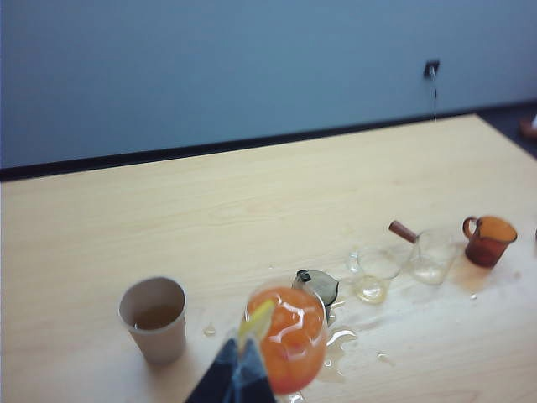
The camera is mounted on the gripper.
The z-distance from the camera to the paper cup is 19 in.
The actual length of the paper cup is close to 4 in.
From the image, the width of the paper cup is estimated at 3 in.
